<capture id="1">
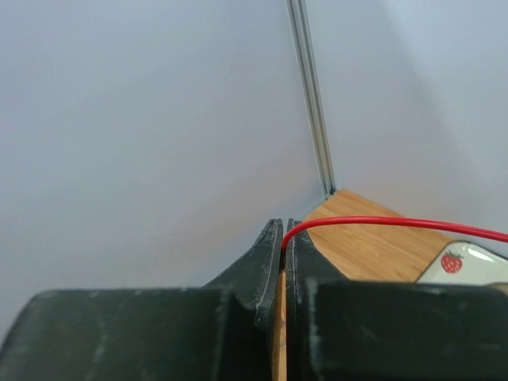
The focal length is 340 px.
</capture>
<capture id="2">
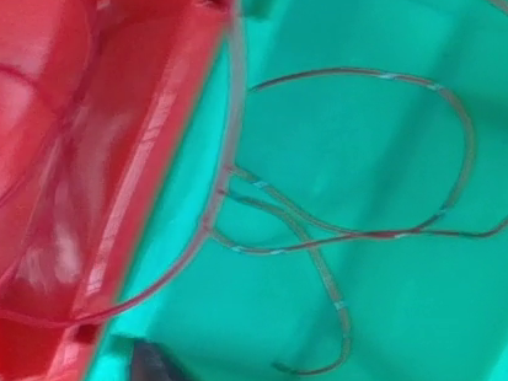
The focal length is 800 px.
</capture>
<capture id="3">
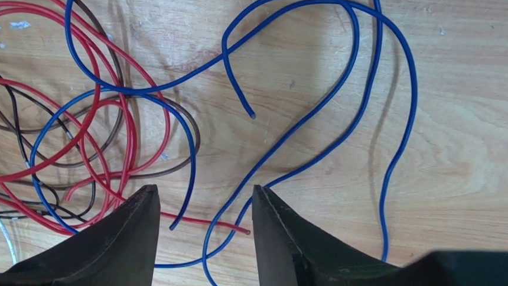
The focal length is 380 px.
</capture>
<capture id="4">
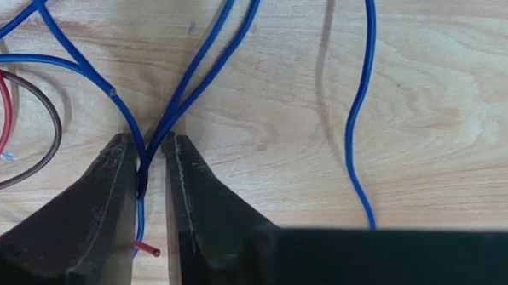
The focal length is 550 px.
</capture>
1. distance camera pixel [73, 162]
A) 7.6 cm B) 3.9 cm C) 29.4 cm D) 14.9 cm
D
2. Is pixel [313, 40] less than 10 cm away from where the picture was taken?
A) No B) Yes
A
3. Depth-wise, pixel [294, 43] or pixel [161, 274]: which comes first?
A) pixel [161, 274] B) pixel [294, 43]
B
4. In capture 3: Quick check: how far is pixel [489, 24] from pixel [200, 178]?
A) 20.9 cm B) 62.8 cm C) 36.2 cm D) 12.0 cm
D
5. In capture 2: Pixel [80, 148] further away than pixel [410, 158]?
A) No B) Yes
A
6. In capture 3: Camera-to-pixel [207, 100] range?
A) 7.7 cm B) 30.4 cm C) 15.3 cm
C
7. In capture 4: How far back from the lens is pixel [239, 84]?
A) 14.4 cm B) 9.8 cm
A
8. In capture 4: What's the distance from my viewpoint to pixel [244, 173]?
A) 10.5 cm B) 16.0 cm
B
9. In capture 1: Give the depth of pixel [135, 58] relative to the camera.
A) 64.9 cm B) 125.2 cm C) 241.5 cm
A
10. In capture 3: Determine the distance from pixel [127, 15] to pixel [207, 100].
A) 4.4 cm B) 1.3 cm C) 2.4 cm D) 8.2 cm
A
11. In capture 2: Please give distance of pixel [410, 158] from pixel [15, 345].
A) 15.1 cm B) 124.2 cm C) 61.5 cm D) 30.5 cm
A
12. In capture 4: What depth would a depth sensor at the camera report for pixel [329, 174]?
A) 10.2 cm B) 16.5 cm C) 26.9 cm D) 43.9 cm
B
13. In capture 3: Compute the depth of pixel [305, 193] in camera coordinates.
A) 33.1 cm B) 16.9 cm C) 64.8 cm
B
